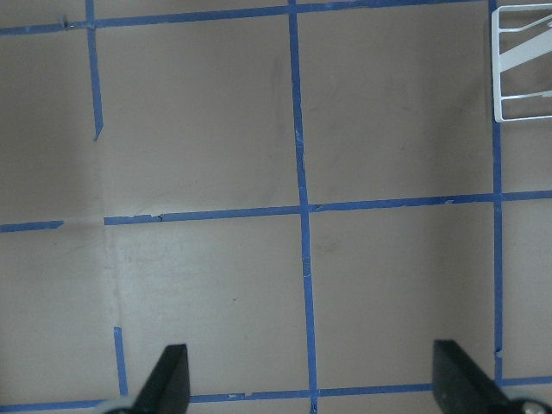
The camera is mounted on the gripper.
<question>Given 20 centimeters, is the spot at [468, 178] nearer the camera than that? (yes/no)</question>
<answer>No</answer>
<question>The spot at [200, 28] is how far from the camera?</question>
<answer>47.7 centimeters</answer>
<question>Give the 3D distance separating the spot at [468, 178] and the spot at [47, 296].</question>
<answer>54.8 centimeters</answer>
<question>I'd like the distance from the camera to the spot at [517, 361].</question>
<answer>50.9 centimeters</answer>
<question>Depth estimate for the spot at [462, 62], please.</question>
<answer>47.6 centimeters</answer>
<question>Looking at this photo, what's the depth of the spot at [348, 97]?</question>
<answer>48.2 centimeters</answer>
